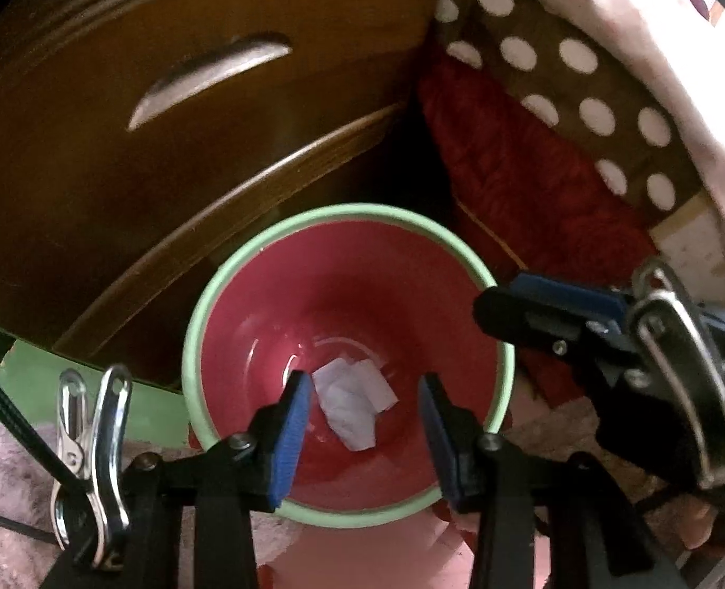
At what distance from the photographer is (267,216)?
26.7cm

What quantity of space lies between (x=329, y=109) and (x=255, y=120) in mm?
67

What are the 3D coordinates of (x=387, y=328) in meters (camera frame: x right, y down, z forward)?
(0.031, 0.041, 0.396)

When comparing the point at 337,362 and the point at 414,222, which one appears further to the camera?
the point at 337,362

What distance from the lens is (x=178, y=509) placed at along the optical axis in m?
0.061

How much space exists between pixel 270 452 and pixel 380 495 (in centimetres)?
18.3

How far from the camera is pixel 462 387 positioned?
0.930 feet

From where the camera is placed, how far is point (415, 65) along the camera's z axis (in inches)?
9.28

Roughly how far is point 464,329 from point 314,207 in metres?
0.185

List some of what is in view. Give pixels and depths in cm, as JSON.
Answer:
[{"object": "red bin", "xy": [249, 316], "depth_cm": 29.7}, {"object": "dark wooden drawer chest", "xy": [164, 137], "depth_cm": 13.2}]

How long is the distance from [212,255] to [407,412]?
29.2 centimetres

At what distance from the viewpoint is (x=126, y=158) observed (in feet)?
0.398

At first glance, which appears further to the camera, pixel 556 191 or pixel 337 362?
pixel 337 362

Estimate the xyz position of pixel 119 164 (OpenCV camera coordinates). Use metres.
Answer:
(-0.124, -0.067, 0.121)

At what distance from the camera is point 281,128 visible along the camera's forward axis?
0.198m

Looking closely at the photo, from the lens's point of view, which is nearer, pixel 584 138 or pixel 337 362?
pixel 584 138

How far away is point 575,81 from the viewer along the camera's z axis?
0.534 feet

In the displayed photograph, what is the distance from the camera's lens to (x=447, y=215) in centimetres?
36.9
